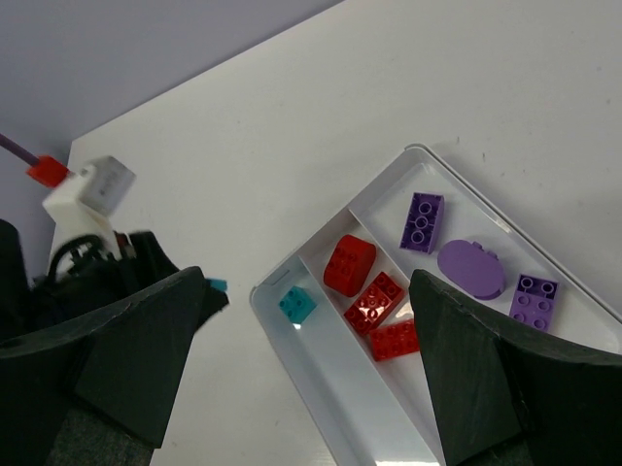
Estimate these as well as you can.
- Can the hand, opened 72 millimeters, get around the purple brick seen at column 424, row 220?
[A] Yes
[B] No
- A
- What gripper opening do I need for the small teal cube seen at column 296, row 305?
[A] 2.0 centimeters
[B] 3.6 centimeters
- B
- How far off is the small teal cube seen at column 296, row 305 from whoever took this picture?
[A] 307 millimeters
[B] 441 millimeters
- B
